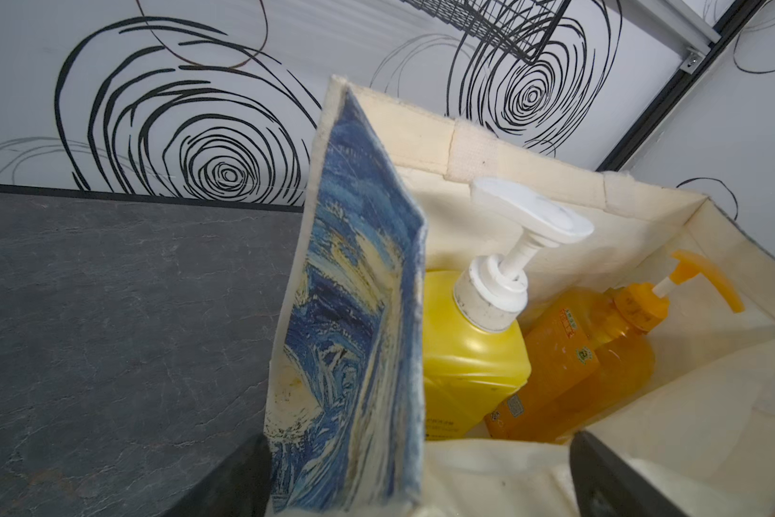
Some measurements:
fingertip-to-orange pump bottle at (593, 363) distance: 22.5 centimetres.
finger-to-yellow white-pump bottle at (469, 360) gap: 7.1 centimetres.
